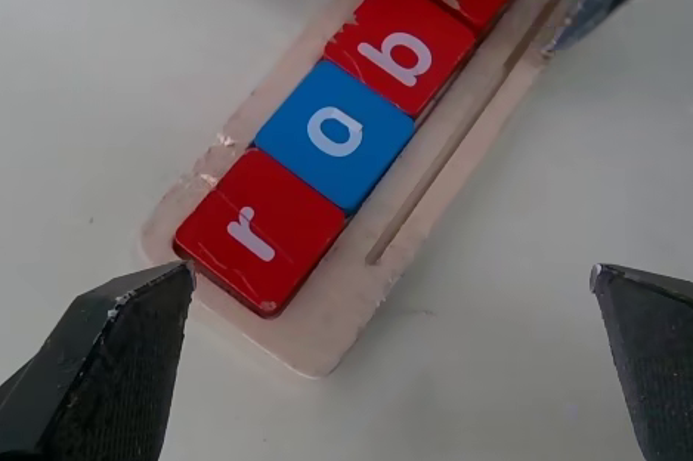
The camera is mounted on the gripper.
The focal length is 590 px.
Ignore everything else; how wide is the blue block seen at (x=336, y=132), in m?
0.031
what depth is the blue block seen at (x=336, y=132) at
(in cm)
14.8
